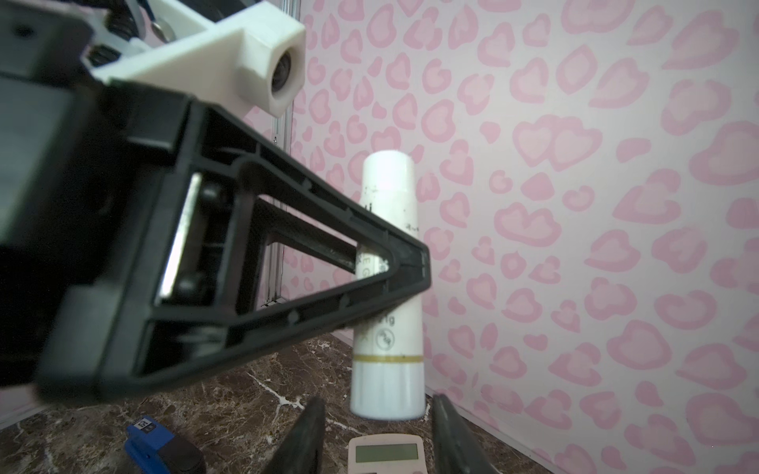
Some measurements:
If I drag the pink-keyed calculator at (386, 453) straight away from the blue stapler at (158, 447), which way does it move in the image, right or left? right
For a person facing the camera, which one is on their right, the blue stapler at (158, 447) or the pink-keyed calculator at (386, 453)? the blue stapler
